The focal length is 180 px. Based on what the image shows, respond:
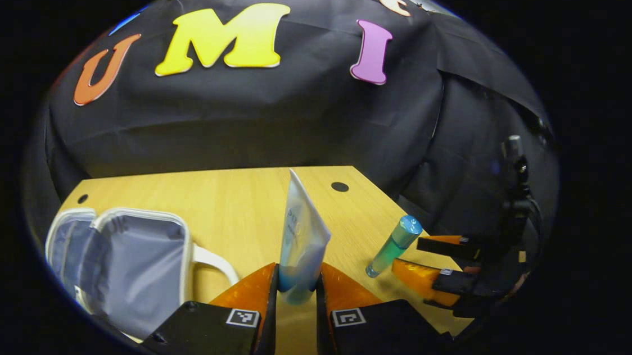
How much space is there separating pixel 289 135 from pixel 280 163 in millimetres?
101

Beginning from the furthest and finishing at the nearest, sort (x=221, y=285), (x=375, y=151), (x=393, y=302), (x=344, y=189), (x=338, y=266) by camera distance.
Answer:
(x=375, y=151), (x=344, y=189), (x=338, y=266), (x=221, y=285), (x=393, y=302)

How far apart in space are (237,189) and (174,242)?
0.734 ft

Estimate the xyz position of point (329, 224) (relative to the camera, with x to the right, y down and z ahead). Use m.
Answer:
(0.028, 0.109, 0.350)

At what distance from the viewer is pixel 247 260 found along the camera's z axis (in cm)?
23.8

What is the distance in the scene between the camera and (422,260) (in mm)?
289

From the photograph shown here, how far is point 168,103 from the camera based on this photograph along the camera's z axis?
0.298 m

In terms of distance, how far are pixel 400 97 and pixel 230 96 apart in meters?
0.559

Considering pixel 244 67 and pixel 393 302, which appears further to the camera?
pixel 244 67

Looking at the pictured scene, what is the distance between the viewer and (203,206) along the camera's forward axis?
0.326 meters

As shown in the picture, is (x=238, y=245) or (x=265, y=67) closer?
(x=238, y=245)

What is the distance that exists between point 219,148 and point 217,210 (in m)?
0.209

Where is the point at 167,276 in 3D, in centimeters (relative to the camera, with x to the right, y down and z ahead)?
(-21.4, 16.2, 15.0)

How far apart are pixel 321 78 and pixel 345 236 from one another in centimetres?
45.4

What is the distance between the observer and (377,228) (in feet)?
1.177

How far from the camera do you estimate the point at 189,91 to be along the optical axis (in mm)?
309

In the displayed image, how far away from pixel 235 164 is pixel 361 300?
491 millimetres

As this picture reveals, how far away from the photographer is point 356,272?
9.91 inches

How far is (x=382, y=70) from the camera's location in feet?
1.529

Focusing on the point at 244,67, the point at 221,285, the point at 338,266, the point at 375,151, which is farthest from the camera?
the point at 375,151

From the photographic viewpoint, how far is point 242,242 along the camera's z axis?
268 millimetres

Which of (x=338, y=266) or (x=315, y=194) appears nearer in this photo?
(x=338, y=266)

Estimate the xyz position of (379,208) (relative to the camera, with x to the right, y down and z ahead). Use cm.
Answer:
(16.5, 8.8, 42.9)
